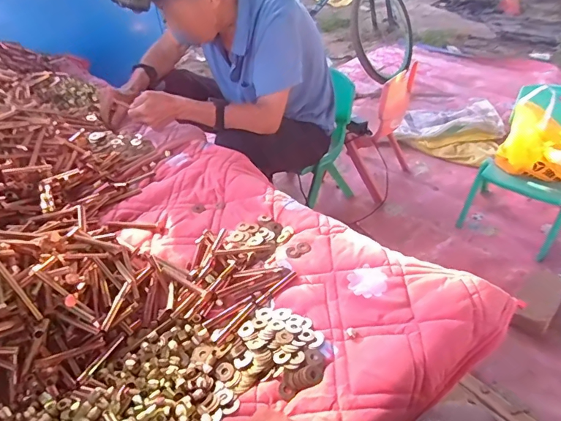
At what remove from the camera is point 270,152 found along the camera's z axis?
4.023ft

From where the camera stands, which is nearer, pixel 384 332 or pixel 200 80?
pixel 384 332

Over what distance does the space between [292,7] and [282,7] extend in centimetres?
2.8

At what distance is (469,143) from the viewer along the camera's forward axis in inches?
84.14

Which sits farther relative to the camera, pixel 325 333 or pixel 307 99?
pixel 307 99

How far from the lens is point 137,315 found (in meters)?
0.647

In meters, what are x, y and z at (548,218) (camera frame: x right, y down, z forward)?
(1.095, 0.033, 1.663)

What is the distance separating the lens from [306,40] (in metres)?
1.159

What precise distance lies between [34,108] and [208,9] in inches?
18.00

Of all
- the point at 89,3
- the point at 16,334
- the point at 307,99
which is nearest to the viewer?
the point at 16,334

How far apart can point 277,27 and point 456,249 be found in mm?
1041

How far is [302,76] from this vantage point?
1196 millimetres

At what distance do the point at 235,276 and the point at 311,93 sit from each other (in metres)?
0.785

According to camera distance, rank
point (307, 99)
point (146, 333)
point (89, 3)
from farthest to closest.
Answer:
point (89, 3) → point (307, 99) → point (146, 333)

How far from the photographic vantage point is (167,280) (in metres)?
0.674

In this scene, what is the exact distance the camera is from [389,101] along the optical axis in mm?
1544

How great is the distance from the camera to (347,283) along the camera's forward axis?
651 mm

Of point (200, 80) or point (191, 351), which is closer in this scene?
point (191, 351)

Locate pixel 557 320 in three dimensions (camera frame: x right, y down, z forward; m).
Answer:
(0.858, 0.340, 1.248)

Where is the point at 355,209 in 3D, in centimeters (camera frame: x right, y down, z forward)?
(32.0, -0.6, 176.0)

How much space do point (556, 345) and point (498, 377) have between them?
23.2 cm

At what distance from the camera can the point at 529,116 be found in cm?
139.7

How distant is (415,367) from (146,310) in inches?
15.84
